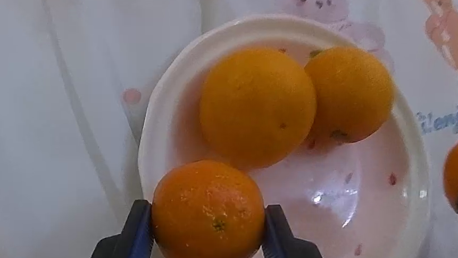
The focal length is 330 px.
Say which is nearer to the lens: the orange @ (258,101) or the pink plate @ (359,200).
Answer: the orange
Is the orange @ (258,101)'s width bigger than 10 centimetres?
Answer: no
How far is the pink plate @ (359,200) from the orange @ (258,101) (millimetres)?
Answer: 113 millimetres
